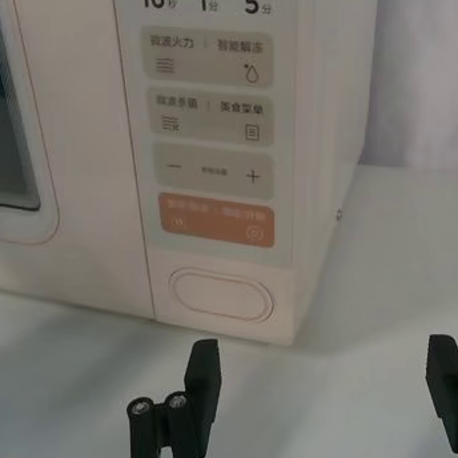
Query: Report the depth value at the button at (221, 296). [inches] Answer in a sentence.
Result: The distance from the camera to the button at (221, 296) is 10.8 in.
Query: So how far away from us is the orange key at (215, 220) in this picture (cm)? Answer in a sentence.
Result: The camera sees the orange key at (215, 220) at a depth of 25.3 cm.
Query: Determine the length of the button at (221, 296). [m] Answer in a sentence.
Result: Tip to tip, the button at (221, 296) measures about 0.056 m.
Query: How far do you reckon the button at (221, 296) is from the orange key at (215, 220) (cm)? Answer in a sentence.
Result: The Euclidean distance from the button at (221, 296) to the orange key at (215, 220) measures 4.7 cm.
